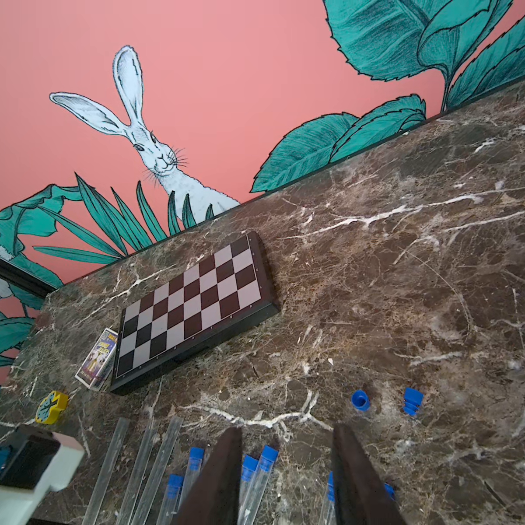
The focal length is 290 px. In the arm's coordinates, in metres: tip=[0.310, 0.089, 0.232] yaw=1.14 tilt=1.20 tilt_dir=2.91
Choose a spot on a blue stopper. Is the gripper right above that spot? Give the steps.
Blue stopper: pixel (361, 401)
Where the gripper would land: (399, 496)
Offset right in the picture ≈ -0.018 m
Offset up in the picture ≈ 0.071 m
Picture right, in the arm's axes = (cos(yaw), sin(yaw)) = (cos(1.14), sin(1.14)) = (0.418, 0.909)
Picture up, in the arm's axes = (-sin(yaw), cos(yaw)) = (-0.909, 0.418)
Move = offset right × picture right + offset up × picture up = -0.018 × (0.418, 0.909) + 0.071 × (-0.909, 0.418) = (-0.072, 0.013) m
New position = tip + move = (0.310, 0.089) + (-0.072, 0.013) = (0.238, 0.102) m
Distance to move = √((-0.072)² + 0.013²) = 0.073 m
Lined up (within 0.02 m)? 0.073 ≥ 0.02, so no
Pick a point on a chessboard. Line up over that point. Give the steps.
Chessboard: pixel (218, 299)
Where the gripper would land: (399, 496)
Offset right in the picture ≈ -0.198 m
Offset up in the picture ≈ 0.218 m
Picture right, in the arm's axes = (cos(yaw), sin(yaw)) = (cos(1.14), sin(1.14)) = (0.418, 0.909)
Picture up, in the arm's axes = (-sin(yaw), cos(yaw)) = (-0.909, 0.418)
Move = offset right × picture right + offset up × picture up = -0.198 × (0.418, 0.909) + 0.218 × (-0.909, 0.418) = (-0.281, -0.089) m
New position = tip + move = (0.310, 0.089) + (-0.281, -0.089) = (0.029, 0.000) m
Distance to move = √((-0.281)² + (-0.089)²) = 0.295 m
Lined up before moving (within 0.02 m)? 0.295 ≥ 0.02, so no
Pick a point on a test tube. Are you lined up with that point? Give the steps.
Test tube: pixel (250, 507)
Where the gripper would land: (399, 496)
Offset right in the picture ≈ -0.145 m
Offset up in the picture ≈ -0.006 m
Picture right, in the arm's axes = (cos(yaw), sin(yaw)) = (cos(1.14), sin(1.14)) = (0.418, 0.909)
Picture up, in the arm's axes = (-sin(yaw), cos(yaw)) = (-0.909, 0.418)
Move = offset right × picture right + offset up × picture up = -0.145 × (0.418, 0.909) + (-0.006) × (-0.909, 0.418) = (-0.055, -0.134) m
New position = tip + move = (0.310, 0.089) + (-0.055, -0.134) = (0.255, -0.045) m
Distance to move = √((-0.055)² + (-0.134)²) = 0.145 m
Lined up (within 0.02 m)? 0.145 ≥ 0.02, so no
